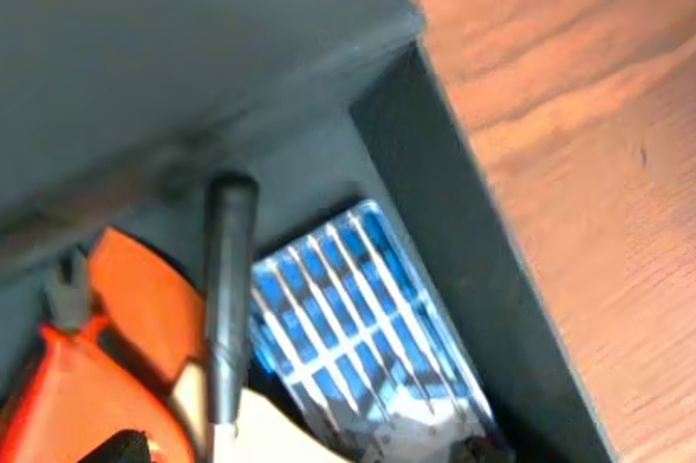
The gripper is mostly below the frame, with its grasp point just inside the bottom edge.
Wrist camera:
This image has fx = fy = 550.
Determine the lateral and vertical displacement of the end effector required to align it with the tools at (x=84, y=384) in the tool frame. 7.5 centimetres left, 4.6 centimetres down
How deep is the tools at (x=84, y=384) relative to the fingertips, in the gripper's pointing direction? 7.9 centimetres
